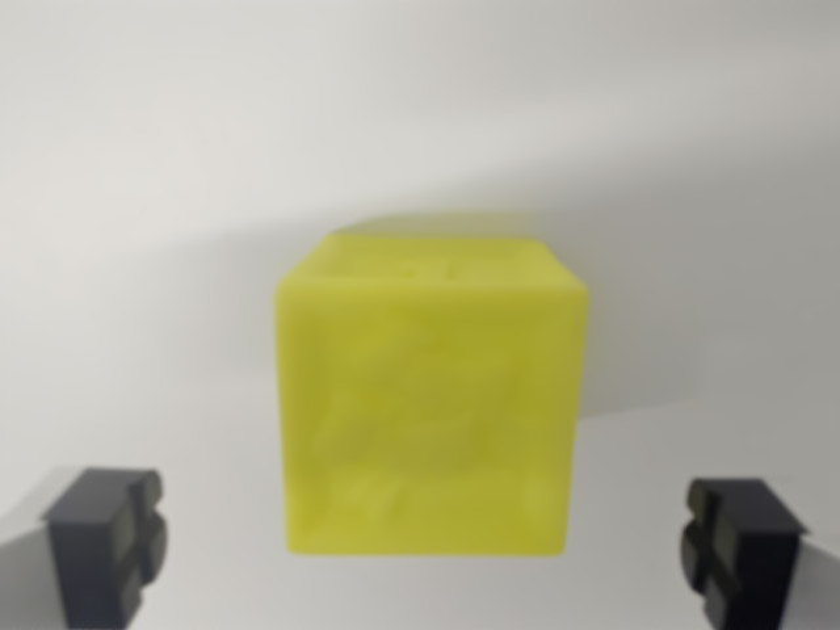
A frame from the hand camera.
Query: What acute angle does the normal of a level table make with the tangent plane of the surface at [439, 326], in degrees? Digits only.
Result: 86
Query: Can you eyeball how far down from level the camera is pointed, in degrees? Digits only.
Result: 73
